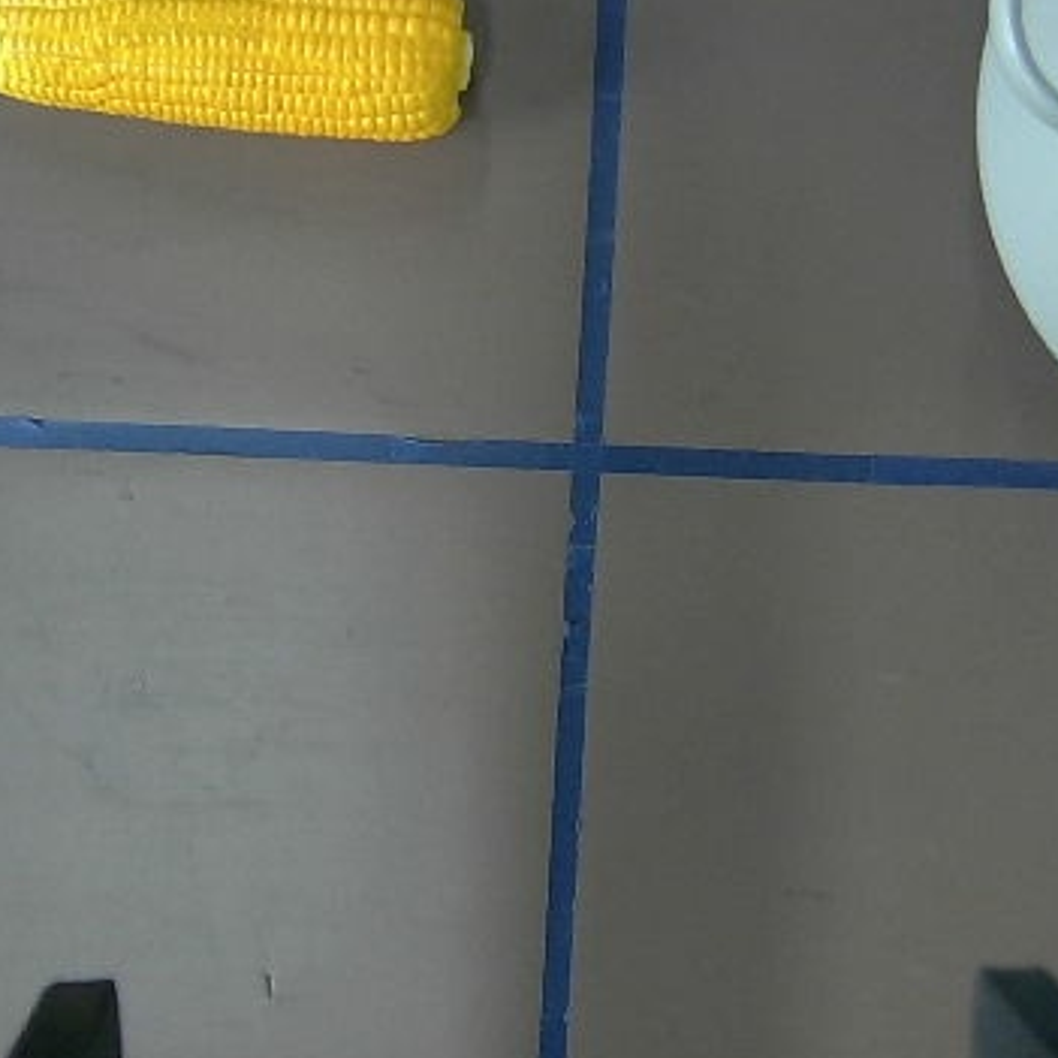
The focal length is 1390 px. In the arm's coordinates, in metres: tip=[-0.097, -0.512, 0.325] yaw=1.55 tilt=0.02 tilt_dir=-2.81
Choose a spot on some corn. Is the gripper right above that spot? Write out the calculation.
Corn: pixel (221, 46)
Where the gripper would land: (469, 587)
Offset right in the picture ≈ -0.075 m
Offset up in the picture ≈ 0.172 m
Picture right, in the arm's axes = (cos(yaw), sin(yaw)) = (cos(1.55), sin(1.55)) = (0.021, 1.000)
Picture up, in the arm's axes = (-sin(yaw), cos(yaw)) = (-1.000, 0.021)
Move = offset right × picture right + offset up × picture up = -0.075 × (0.021, 1.000) + 0.172 × (-1.000, 0.021) = (-0.174, -0.071) m
Target = tip + move = (-0.097, -0.512) + (-0.174, -0.071) = (-0.271, -0.583) m
Distance to move = √((-0.174)² + (-0.071)²) = 0.188 m
Lined up (within 0.02 m)? 0.188 ≥ 0.02, so no
